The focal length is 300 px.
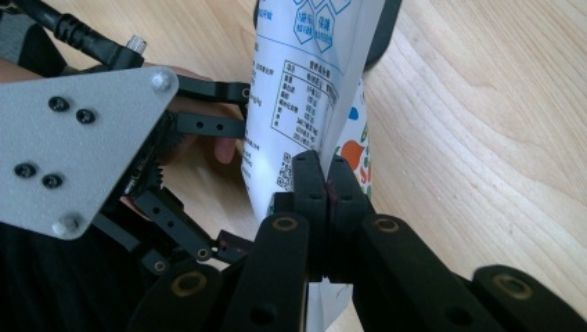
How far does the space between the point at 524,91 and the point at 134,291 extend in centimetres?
34.4

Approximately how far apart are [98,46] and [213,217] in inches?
5.92

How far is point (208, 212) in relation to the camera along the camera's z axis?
246 millimetres

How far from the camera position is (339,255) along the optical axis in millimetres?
81

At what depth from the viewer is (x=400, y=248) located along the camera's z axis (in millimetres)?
64

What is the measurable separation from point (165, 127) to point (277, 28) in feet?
0.252

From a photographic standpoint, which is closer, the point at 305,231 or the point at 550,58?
the point at 305,231

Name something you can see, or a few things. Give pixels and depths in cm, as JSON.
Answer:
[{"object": "pouch", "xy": [305, 104], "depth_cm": 11.0}]

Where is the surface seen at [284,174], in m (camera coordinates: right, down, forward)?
(-0.003, 0.004, 0.119)

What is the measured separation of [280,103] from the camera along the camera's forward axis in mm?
111

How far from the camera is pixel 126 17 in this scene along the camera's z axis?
25.5cm

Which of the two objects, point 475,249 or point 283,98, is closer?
point 283,98

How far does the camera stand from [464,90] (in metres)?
0.225

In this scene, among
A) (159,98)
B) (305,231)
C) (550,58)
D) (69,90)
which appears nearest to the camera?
(305,231)

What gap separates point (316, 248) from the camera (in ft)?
0.266

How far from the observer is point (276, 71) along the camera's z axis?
0.109 m

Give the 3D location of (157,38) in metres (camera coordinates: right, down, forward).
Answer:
(-0.114, -0.107, 0.251)

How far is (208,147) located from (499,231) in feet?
0.764
